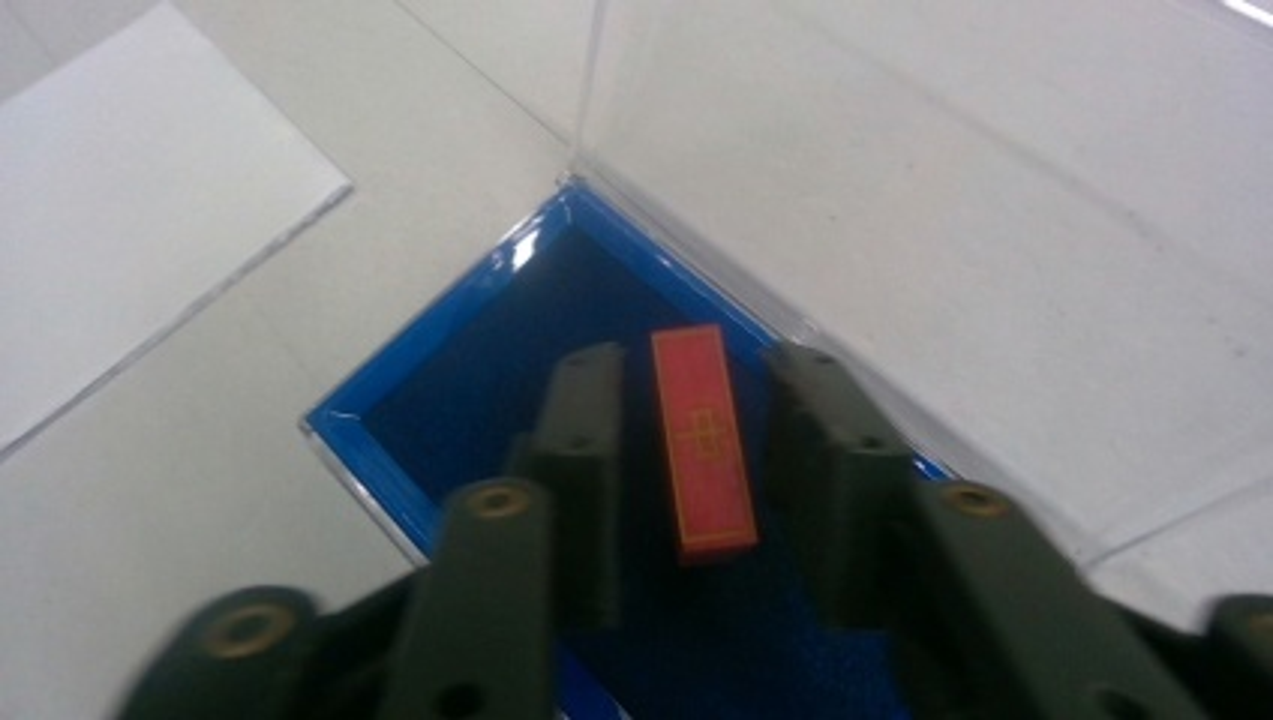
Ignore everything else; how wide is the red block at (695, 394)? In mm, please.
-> 10 mm.
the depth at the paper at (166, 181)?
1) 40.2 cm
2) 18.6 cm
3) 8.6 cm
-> 2
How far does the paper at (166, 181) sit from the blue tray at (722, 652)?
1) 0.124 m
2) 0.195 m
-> 2
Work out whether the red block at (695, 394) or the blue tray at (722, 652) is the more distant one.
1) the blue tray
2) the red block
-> 1
